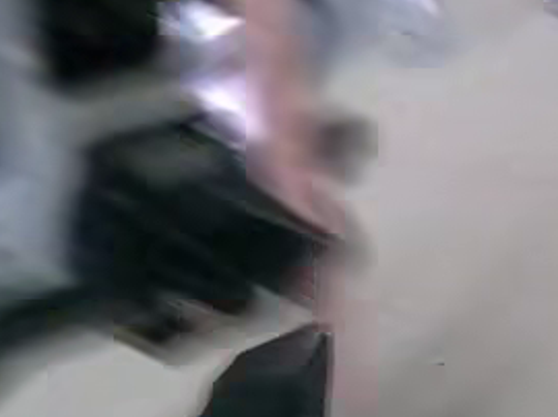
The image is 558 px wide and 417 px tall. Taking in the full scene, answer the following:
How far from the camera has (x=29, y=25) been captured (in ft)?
0.712

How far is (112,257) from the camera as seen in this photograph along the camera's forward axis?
216mm

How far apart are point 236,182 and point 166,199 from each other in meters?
0.019

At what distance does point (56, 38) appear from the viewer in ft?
0.724

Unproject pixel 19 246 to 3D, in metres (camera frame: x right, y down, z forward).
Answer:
(-0.082, 0.013, 0.272)

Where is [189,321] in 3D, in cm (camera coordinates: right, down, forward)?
(-2.4, 3.1, 22.4)

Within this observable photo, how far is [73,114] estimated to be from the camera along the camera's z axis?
22.3 centimetres

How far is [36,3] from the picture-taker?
0.215m

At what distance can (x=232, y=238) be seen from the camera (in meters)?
0.218

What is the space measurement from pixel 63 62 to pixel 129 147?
0.027 m

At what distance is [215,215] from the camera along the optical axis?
21.5cm

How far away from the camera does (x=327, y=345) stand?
96 mm

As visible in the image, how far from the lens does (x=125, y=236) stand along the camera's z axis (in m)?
0.215

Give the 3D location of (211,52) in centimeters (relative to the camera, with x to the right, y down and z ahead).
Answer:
(-1.8, -4.2, 23.3)
